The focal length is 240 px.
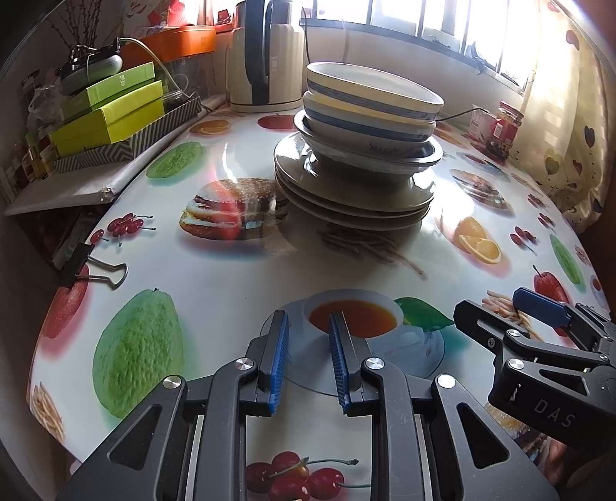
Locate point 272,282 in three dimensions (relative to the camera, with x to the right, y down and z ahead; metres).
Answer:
(-0.022, 0.015, 0.149)

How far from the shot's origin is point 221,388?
0.212 feet

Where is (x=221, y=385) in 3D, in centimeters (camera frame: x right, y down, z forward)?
(-2.8, 4.1, 6.6)

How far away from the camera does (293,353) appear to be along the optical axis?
122 millimetres

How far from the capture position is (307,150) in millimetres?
197

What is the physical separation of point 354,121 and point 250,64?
0.258 meters

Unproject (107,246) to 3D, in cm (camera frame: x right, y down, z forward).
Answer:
(-18.3, -1.2, 16.1)

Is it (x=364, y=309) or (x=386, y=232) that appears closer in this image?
(x=364, y=309)

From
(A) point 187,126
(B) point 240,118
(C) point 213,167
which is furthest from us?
(A) point 187,126

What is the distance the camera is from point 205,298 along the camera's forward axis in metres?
0.139

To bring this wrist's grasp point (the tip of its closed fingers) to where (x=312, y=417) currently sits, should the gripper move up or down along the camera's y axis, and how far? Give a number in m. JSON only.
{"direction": "down", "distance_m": 0.044}

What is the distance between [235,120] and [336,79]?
289mm

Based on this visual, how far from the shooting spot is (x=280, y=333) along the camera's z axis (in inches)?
4.02

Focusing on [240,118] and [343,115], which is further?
[240,118]

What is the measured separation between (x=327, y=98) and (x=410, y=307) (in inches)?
5.82

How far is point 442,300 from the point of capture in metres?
0.144

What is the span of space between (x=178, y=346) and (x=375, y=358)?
0.109 m

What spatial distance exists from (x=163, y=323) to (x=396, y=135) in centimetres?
19.3

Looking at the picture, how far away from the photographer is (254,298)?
0.141m

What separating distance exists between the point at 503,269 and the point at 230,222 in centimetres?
24.9

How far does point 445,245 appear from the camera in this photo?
176mm

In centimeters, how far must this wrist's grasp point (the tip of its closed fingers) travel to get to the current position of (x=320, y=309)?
1.3

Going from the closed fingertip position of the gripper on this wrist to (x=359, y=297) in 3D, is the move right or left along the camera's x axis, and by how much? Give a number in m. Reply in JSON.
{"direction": "right", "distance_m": 0.034}

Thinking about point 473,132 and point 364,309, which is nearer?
point 364,309

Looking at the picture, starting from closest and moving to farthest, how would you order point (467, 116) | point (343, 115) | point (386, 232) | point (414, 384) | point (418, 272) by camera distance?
point (414, 384) < point (343, 115) < point (418, 272) < point (386, 232) < point (467, 116)

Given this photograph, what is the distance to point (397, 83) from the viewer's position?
169mm

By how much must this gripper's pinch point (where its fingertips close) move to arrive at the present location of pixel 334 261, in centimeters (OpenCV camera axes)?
(2.0, -3.3, 3.1)
